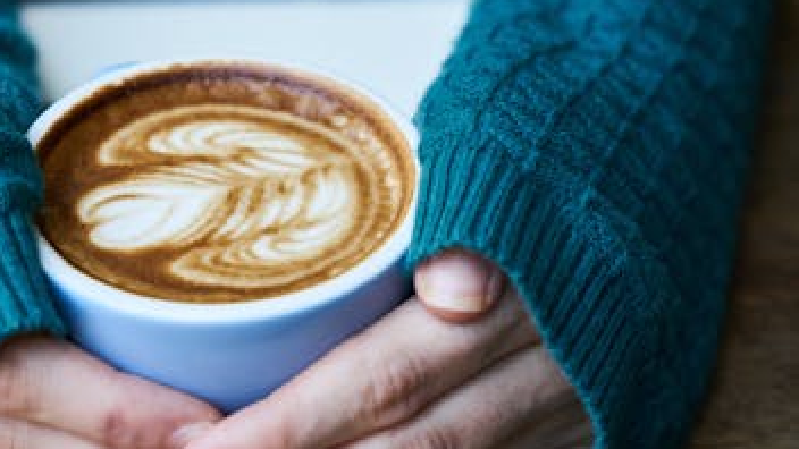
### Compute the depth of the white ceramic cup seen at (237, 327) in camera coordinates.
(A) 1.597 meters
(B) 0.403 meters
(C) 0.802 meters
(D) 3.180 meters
(B) 0.403 meters

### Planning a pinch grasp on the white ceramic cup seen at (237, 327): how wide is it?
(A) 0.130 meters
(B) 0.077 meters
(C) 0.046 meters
(B) 0.077 meters

